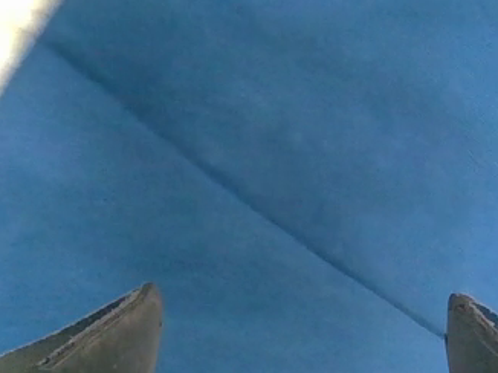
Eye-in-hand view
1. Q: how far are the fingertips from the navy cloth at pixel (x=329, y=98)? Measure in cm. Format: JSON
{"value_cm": 8.4}
